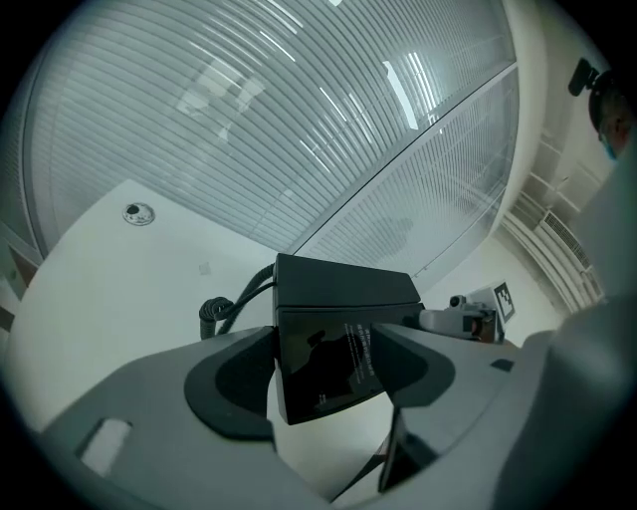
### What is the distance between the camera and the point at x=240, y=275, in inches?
11.9

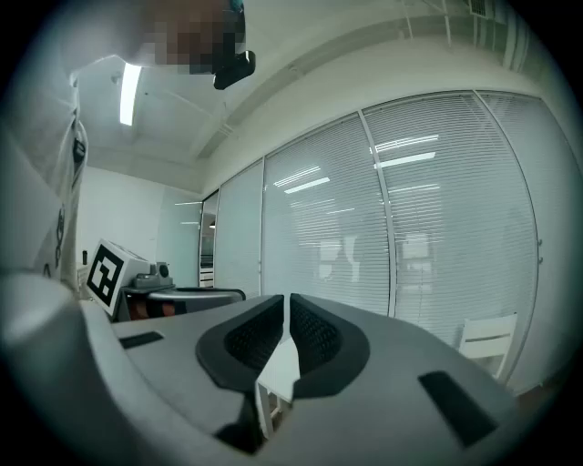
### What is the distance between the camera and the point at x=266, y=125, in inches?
63.6

